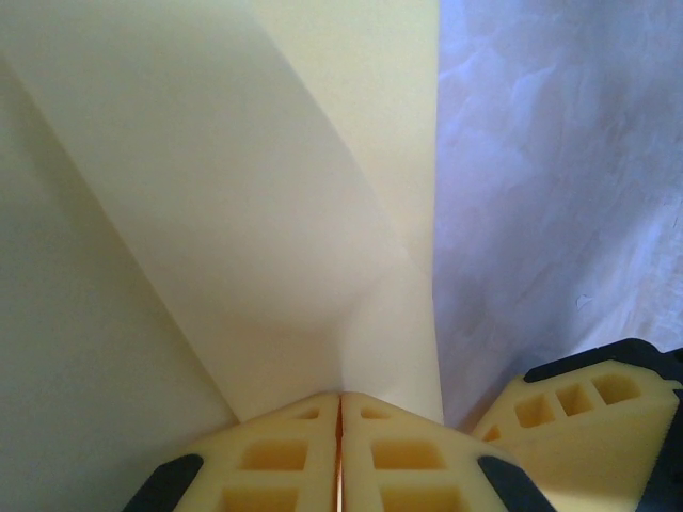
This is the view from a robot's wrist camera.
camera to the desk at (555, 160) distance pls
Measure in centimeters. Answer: Looks like 12.8 cm.
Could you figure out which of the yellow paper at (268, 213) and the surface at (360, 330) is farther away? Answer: I'd go with the surface at (360, 330).
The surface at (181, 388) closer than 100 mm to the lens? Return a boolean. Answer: True
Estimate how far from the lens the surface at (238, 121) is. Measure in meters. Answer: I'd say 0.063 m.
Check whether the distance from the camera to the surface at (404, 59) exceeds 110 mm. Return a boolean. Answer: False
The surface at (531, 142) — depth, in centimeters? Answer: 11.7 cm or so.
